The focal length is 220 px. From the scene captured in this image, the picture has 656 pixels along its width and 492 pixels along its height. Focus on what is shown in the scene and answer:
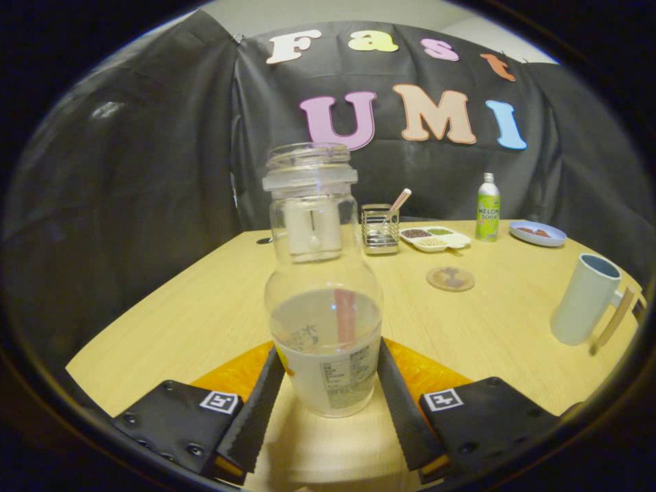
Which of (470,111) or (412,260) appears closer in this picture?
(412,260)

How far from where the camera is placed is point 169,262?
0.44 metres

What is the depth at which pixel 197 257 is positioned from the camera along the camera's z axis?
54.3cm

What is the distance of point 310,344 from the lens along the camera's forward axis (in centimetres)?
9.2

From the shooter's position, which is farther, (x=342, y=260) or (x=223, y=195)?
(x=223, y=195)

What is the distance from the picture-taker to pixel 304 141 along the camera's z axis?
791mm

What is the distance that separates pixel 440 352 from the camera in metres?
0.18

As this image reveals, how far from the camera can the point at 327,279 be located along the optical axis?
92 mm

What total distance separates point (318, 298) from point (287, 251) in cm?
2.6

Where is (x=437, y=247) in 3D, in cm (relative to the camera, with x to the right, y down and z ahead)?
(23.0, 0.2, 43.1)

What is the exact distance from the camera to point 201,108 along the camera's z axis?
514mm

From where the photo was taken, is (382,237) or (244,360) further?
(382,237)

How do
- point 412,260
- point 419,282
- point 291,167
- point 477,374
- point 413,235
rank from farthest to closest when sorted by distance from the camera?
point 413,235 → point 412,260 → point 419,282 → point 477,374 → point 291,167

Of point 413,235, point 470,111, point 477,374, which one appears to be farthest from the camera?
point 470,111

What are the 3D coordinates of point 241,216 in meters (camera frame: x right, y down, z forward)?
(-0.358, -0.143, 0.876)

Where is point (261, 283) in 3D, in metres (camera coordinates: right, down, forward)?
(-0.114, 0.073, 0.364)

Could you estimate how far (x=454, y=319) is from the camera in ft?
0.73

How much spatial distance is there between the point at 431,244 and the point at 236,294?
1.286 ft

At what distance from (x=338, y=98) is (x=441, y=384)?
0.98 metres

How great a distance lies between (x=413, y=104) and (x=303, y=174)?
3.051 ft

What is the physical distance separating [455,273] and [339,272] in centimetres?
30.3

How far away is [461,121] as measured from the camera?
671mm

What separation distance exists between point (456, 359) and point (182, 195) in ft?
2.22
